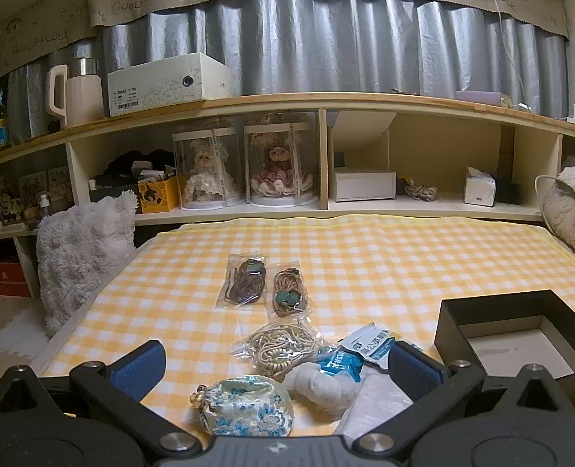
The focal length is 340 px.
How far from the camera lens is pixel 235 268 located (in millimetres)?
591

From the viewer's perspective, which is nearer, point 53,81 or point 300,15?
point 53,81

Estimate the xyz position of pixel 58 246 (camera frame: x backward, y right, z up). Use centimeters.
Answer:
(-73.3, -59.7, -2.0)

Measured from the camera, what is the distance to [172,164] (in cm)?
95.5

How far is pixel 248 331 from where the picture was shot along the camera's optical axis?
44.2cm

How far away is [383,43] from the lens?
3.115 feet

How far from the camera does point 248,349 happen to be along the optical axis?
15.98 inches

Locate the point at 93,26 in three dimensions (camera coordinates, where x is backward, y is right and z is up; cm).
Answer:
(-89.1, -67.5, 76.3)

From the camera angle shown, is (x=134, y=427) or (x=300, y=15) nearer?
(x=134, y=427)

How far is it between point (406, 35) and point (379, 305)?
3.019 ft

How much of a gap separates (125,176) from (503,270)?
3.253 feet

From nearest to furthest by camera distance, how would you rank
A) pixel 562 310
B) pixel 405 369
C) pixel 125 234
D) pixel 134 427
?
pixel 134 427 < pixel 405 369 < pixel 562 310 < pixel 125 234

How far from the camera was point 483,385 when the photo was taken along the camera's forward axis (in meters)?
0.079

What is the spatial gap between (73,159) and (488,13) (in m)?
1.444

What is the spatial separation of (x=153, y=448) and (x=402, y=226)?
76.8cm

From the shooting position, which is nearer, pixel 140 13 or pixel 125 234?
pixel 125 234

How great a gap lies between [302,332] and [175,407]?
7.05 inches

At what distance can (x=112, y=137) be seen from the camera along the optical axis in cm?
92.6

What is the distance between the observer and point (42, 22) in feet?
2.944

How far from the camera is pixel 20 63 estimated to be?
3.106ft

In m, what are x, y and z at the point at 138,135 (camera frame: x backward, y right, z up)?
(-0.966, -0.467, 0.321)

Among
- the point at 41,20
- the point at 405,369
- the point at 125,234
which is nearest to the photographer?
the point at 405,369

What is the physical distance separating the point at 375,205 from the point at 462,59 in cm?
66.0
